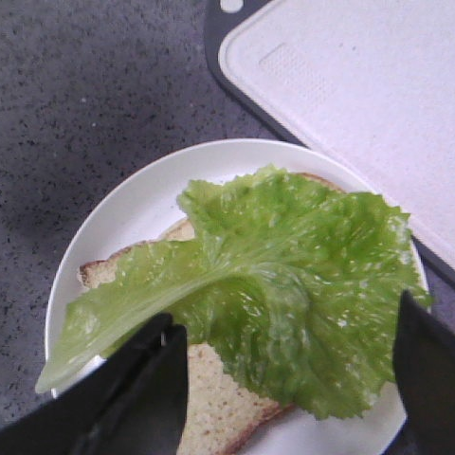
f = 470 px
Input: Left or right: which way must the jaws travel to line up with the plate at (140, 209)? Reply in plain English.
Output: Confirmed: left.
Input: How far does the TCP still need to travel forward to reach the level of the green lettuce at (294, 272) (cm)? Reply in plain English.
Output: Estimated 8.7 cm.
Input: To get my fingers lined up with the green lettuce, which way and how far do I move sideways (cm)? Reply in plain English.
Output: My estimate is 0.3 cm right.
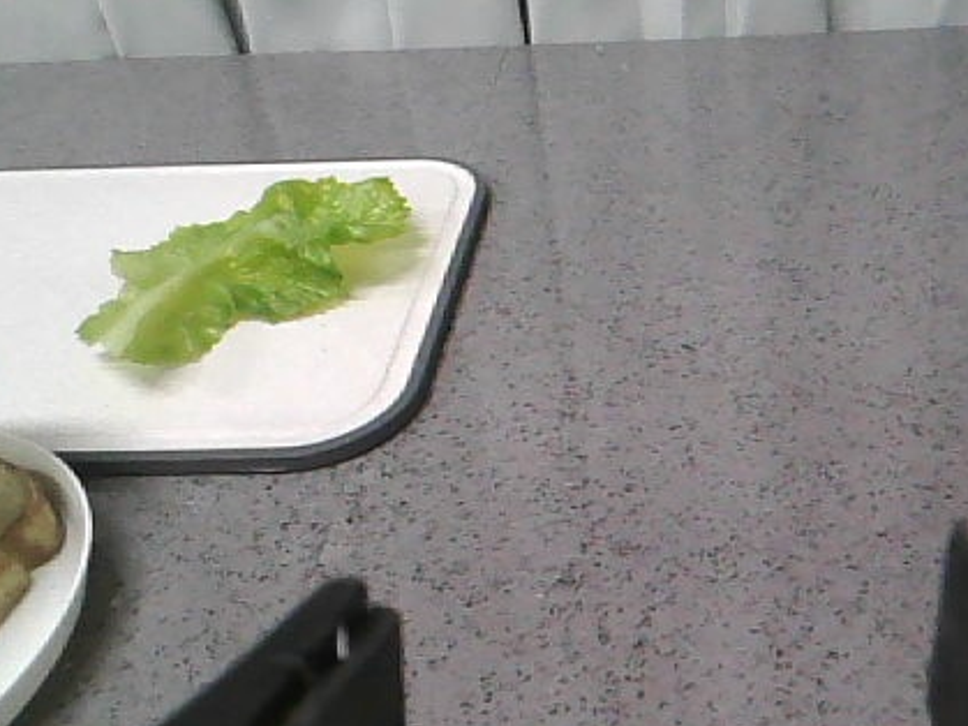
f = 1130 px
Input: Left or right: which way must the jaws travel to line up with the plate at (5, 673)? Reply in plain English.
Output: Confirmed: left.
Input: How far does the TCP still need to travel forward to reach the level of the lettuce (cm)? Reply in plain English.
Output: Estimated 37.9 cm.
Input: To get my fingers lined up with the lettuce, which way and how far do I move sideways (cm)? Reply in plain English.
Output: My estimate is 17.0 cm left.
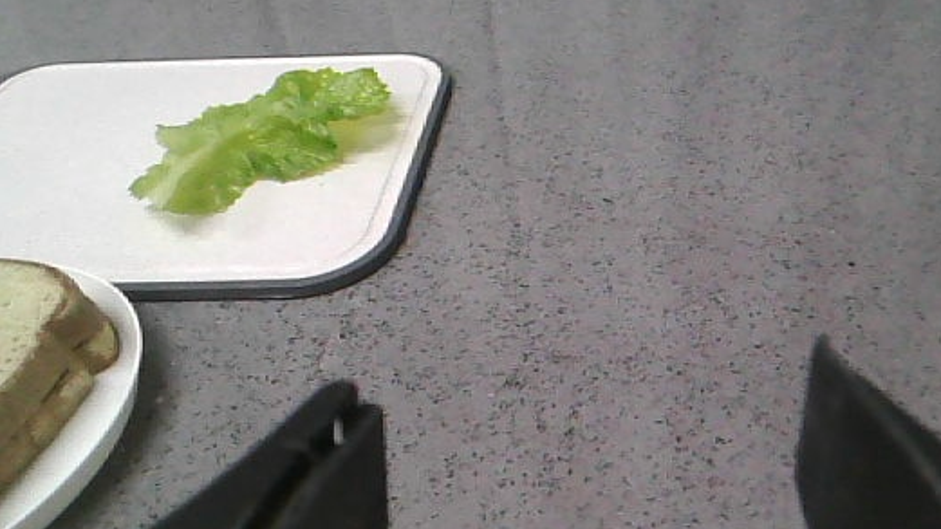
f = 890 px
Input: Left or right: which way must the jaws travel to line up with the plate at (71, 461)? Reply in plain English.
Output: Confirmed: left.
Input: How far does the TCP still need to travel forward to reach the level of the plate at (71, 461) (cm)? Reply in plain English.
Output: Estimated 18.2 cm.
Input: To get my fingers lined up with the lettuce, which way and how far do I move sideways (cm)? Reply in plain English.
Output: My estimate is 17.0 cm left.
